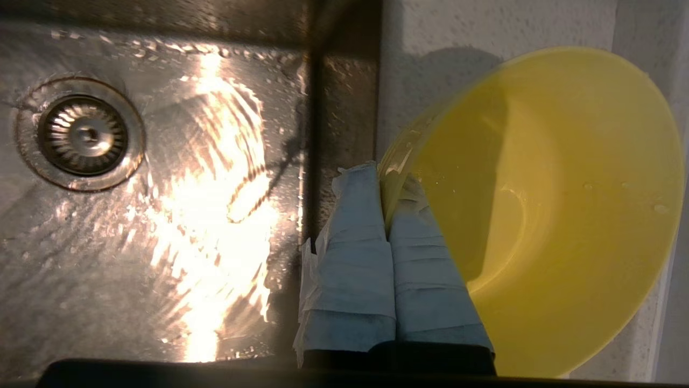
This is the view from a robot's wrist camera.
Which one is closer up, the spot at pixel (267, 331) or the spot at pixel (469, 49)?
The spot at pixel (469, 49) is in front.
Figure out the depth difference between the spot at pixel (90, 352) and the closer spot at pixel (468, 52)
About 18.0 centimetres further away.
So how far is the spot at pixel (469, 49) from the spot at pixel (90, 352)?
Around 50.5 centimetres.
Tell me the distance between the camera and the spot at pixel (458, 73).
About 22.4 centimetres.
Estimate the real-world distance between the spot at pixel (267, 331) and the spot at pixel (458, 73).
That's roughly 38.9 centimetres.
